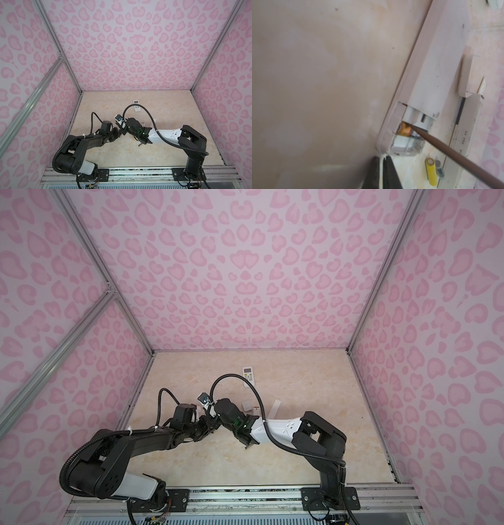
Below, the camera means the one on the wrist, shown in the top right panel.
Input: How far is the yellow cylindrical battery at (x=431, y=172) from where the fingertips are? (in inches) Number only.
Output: 4.0
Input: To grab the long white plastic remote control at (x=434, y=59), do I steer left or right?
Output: right
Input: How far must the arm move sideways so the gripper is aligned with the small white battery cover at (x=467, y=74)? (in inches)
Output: right 4.4
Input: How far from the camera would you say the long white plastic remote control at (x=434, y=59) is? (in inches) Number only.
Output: 3.7
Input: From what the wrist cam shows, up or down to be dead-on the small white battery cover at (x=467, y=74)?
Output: up
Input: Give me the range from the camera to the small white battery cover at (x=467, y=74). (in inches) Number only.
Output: 6.8
